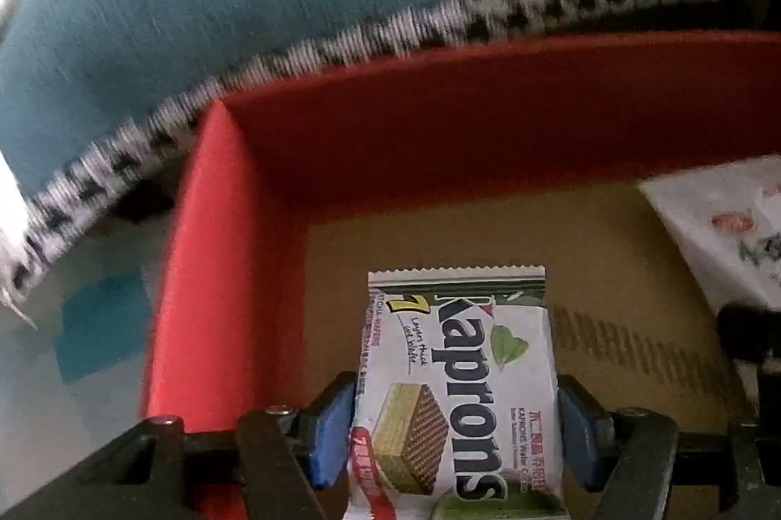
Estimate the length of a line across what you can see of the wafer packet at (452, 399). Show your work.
Real size: about 4.8 cm
Edge pixels: (356, 403), (557, 395)
Size in pixels = sqrt((557 - 356)^2 + (403 - 395)^2) = 201 px
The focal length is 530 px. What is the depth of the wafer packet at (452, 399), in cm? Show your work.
Distance from the camera = focal length * real size / size in pixels = 530 * 4.8 / 201 = 12.7 cm
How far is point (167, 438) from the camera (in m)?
0.079
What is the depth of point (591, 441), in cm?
9.6
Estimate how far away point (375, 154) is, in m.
0.193
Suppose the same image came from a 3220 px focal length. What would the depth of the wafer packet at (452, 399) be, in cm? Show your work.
Distance from the camera = focal length * real size / size in pixels = 3220 * 4.8 / 201 = 76.9 cm
